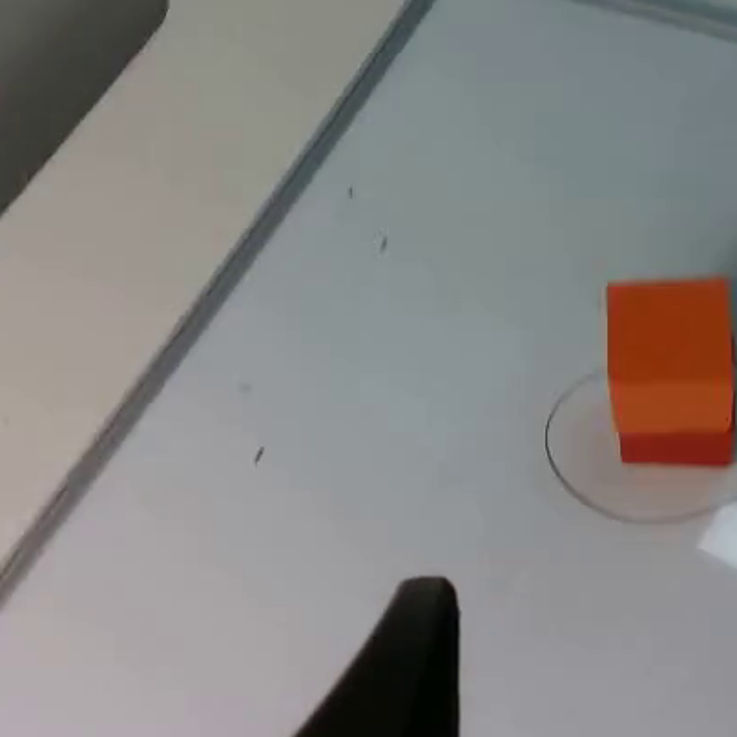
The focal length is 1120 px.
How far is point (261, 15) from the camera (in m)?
0.72
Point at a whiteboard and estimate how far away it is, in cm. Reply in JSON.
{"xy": [369, 416], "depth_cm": 55.9}
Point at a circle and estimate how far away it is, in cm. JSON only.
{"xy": [628, 493], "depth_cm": 51.5}
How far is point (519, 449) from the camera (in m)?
0.54
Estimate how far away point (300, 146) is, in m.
0.66
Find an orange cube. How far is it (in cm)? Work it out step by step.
Position in the image: (670, 329)
Endpoints: (608, 372), (734, 372)
Apparent size = 734 - 608 = 126 px
Physical size ≈ 4.9 cm
Distance from the camera = focal length · physical size / apparent size = 1120 · 4.9 / 126 = 43.6 cm
